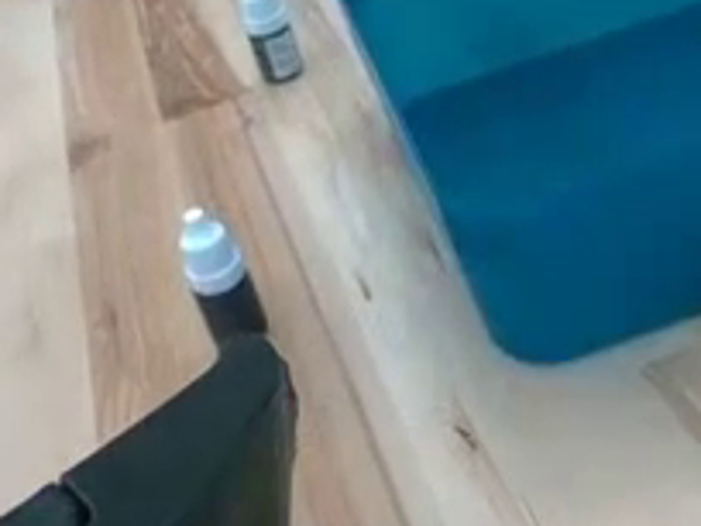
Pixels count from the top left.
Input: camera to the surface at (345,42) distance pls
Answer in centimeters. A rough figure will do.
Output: 51 centimeters
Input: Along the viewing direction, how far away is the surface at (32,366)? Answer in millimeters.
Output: 388 millimeters
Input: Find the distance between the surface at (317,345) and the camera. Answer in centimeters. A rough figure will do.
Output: 36 centimeters
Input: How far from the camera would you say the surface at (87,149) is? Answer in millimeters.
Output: 493 millimeters
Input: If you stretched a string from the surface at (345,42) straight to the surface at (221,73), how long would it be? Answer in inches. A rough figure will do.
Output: 2 inches
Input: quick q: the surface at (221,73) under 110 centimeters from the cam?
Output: Yes
